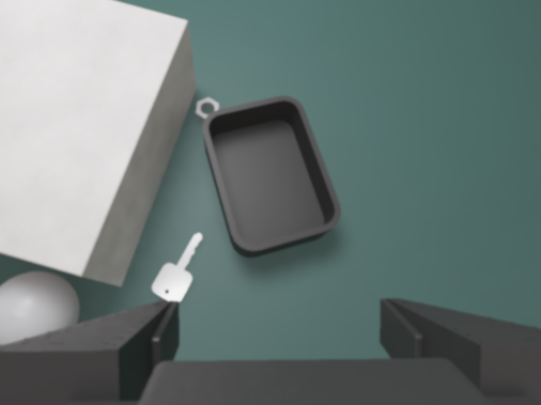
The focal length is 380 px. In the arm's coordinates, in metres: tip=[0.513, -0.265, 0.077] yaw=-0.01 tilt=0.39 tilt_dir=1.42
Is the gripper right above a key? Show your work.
Key: at (176, 275)
Where the gripper would land: (250, 317)
Error right in the image ≈ -0.057 m
Error up in the image ≈ 0.031 m
Image right, in the arm's axes = (cos(yaw), sin(yaw)) = (cos(-0.01), sin(-0.01)) = (1.000, -0.010)
Image up, in the arm's axes = (-sin(yaw), cos(yaw)) = (0.010, 1.000)
Move = error right · image right + error up · image up = -0.057 · (1.000, -0.010) + 0.031 · (0.010, 1.000) = (-0.057, 0.032) m
New position = tip + move = (0.513, -0.265) + (-0.057, 0.032) = (0.456, -0.233) m
Length of the move = √((-0.057)² + 0.032²) = 0.065 m
Lined up (within 0.02 m)? 0.065 ≥ 0.02, so no
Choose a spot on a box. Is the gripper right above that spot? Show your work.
Box: at (40, 114)
Where the gripper would land: (250, 317)
Error right in the image ≈ -0.139 m
Error up in the image ≈ 0.124 m
Image right, in the arm's axes = (cos(yaw), sin(yaw)) = (cos(-0.01), sin(-0.01)) = (1.000, -0.010)
Image up, in the arm's axes = (-sin(yaw), cos(yaw)) = (0.010, 1.000)
Move = error right · image right + error up · image up = -0.139 · (1.000, -0.010) + 0.124 · (0.010, 1.000) = (-0.138, 0.125) m
New position = tip + move = (0.513, -0.265) + (-0.138, 0.125) = (0.375, -0.140) m
Length of the move = √((-0.138)² + 0.125²) = 0.186 m
Lined up (within 0.02 m)? 0.186 ≥ 0.02, so no
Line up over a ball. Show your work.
Ball: at (29, 308)
Where the gripper would land: (250, 317)
Error right in the image ≈ -0.140 m
Error up in the image ≈ 0.007 m
Image right, in the arm's axes = (cos(yaw), sin(yaw)) = (cos(-0.01), sin(-0.01)) = (1.000, -0.010)
Image up, in the arm's axes = (-sin(yaw), cos(yaw)) = (0.010, 1.000)
Move = error right · image right + error up · image up = -0.140 · (1.000, -0.010) + 0.007 · (0.010, 1.000) = (-0.140, 0.008) m
New position = tip + move = (0.513, -0.265) + (-0.140, 0.008) = (0.373, -0.257) m
Length of the move = √((-0.140)² + 0.008²) = 0.140 m
Lined up before the move (within 0.02 m)? 0.140 ≥ 0.02, so no
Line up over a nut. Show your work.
Nut: at (204, 105)
Where the gripper would land: (250, 317)
Error right in the image ≈ -0.041 m
Error up in the image ≈ 0.183 m
Image right, in the arm's axes = (cos(yaw), sin(yaw)) = (cos(-0.01), sin(-0.01)) = (1.000, -0.010)
Image up, in the arm's axes = (-sin(yaw), cos(yaw)) = (0.010, 1.000)
Move = error right · image right + error up · image up = -0.041 · (1.000, -0.010) + 0.183 · (0.010, 1.000) = (-0.039, 0.183) m
New position = tip + move = (0.513, -0.265) + (-0.039, 0.183) = (0.474, -0.082) m
Length of the move = √((-0.039)² + 0.183²) = 0.187 m
Lined up before the move (within 0.02 m)? 0.187 ≥ 0.02, so no
